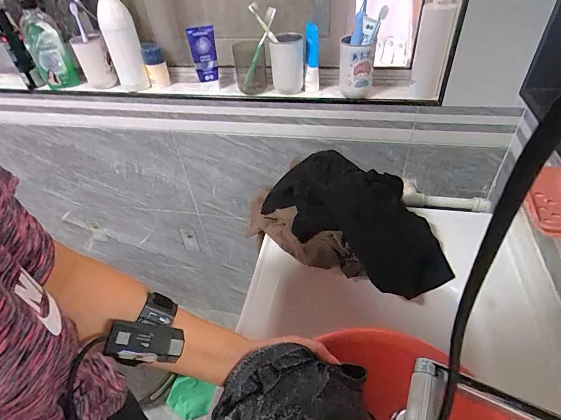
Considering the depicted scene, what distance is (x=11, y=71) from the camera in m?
1.089

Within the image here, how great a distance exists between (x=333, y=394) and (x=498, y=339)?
0.357 m

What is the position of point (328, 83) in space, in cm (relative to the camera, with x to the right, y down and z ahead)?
(12.9, -34.0, 93.3)

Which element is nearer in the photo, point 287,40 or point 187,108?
point 287,40

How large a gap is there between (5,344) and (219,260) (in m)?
1.080

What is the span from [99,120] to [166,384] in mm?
916

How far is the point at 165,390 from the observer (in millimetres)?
1255

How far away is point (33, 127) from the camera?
41.98 inches

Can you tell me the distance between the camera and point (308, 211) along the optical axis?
626 millimetres

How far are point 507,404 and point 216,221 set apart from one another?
0.974 m

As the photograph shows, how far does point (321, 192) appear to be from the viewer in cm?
60.4

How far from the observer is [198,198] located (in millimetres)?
1116

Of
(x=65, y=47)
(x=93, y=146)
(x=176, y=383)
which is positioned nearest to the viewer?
(x=65, y=47)

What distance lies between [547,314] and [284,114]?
67.0 centimetres

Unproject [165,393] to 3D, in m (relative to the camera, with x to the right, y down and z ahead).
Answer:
(-0.410, 0.658, 1.264)

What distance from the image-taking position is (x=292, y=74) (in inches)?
33.75

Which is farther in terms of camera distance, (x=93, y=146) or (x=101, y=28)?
(x=93, y=146)

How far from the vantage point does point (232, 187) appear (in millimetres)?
1041

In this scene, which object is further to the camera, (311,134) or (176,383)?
(176,383)

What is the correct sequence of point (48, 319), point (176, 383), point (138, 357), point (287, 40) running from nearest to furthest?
point (48, 319), point (138, 357), point (287, 40), point (176, 383)

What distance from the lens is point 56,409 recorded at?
1.039 feet

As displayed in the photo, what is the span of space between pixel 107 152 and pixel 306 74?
64.2cm

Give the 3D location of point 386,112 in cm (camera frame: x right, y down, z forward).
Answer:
(25.3, -23.3, 82.5)
